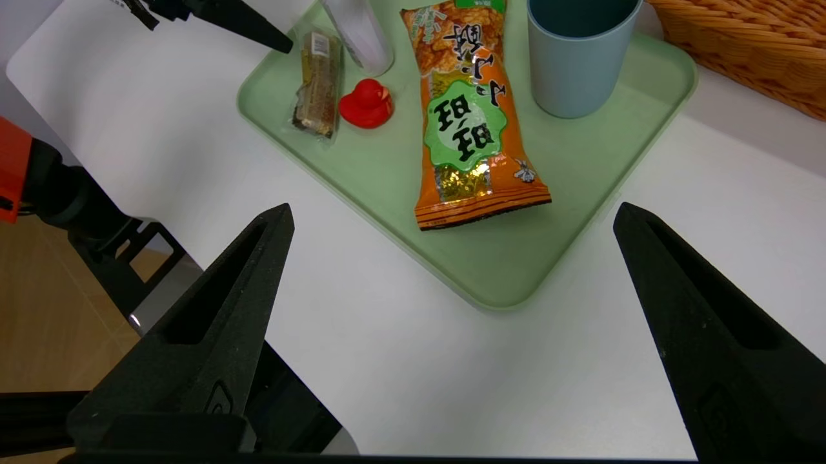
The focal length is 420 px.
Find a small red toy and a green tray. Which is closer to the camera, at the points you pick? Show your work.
Small red toy: pixel (365, 105), depth: about 38.4 cm
Green tray: pixel (492, 256), depth: about 34.2 cm
Depths: 34.2 < 38.4
Answer: green tray
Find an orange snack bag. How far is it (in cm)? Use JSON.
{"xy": [480, 179], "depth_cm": 32.9}
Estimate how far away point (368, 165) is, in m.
0.399
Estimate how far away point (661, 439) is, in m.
0.277
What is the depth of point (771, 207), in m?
0.302
